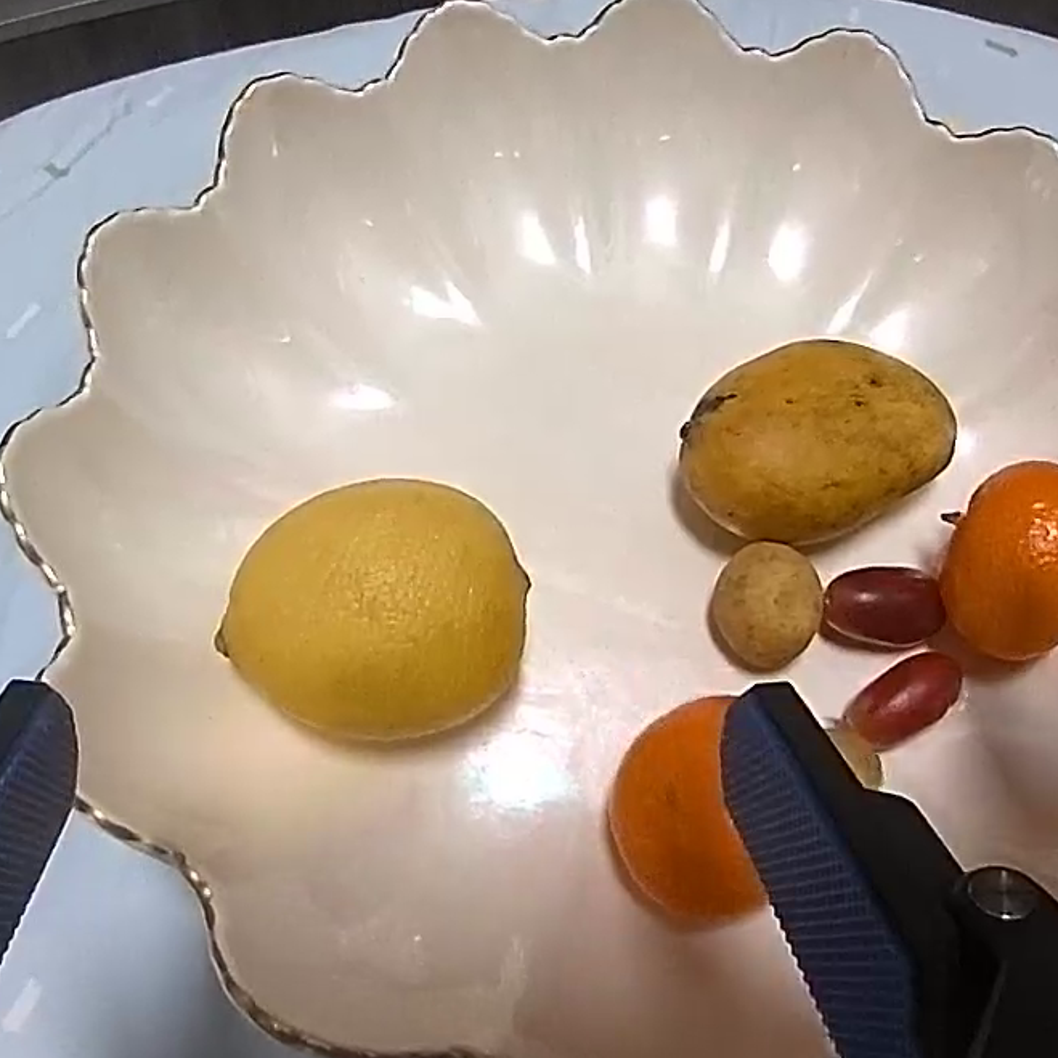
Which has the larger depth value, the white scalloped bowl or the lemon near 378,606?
The white scalloped bowl is the more distant one.
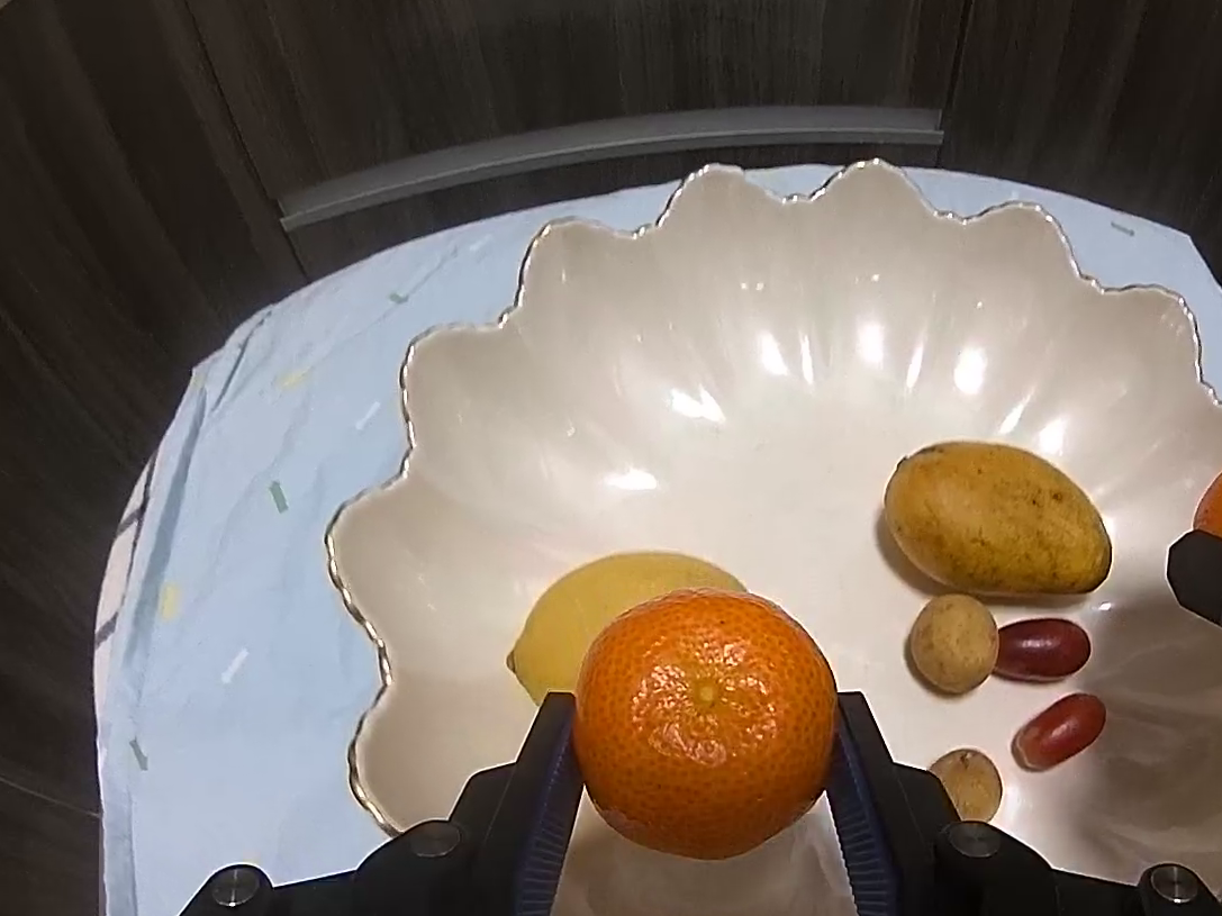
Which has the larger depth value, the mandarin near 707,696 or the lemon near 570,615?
The lemon is the more distant one.
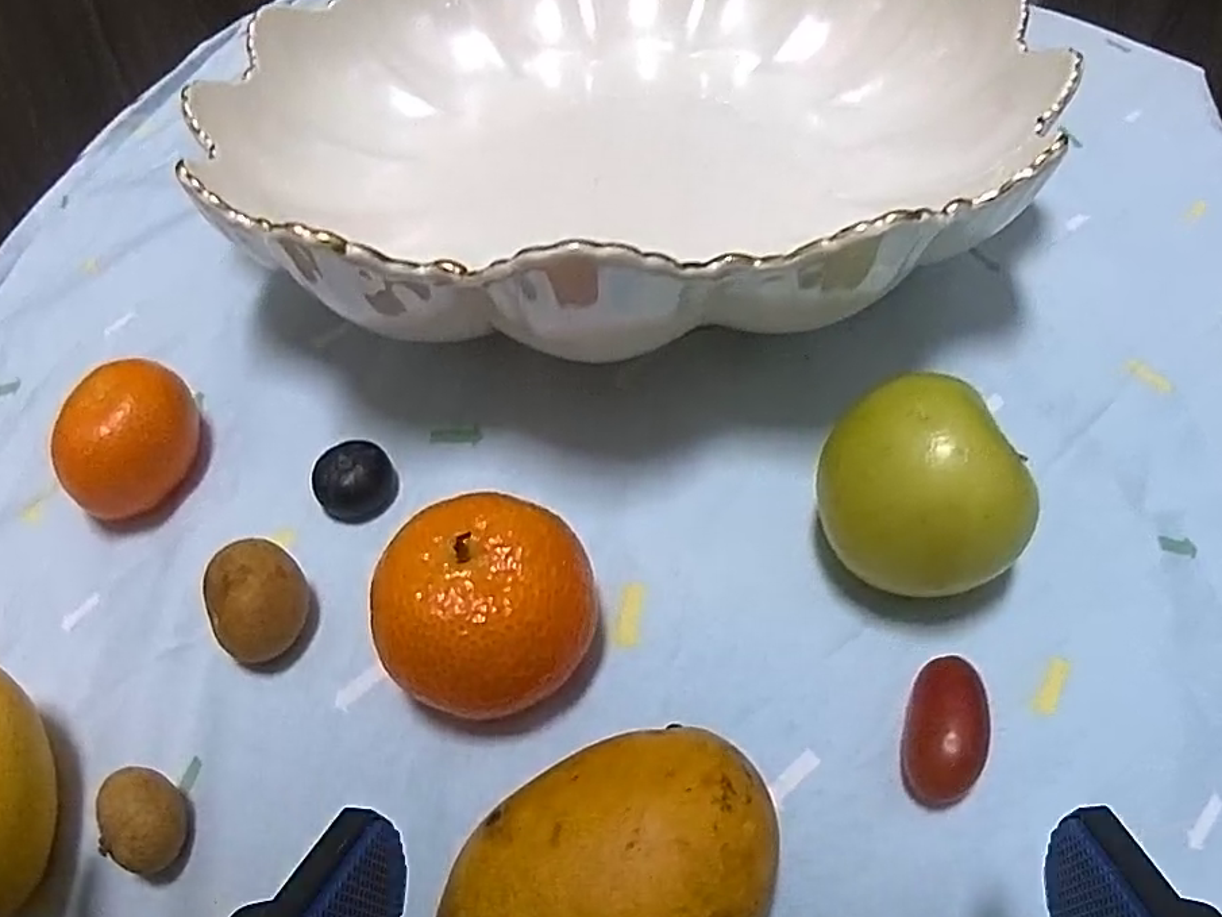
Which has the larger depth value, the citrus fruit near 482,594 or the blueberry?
The blueberry is the more distant one.
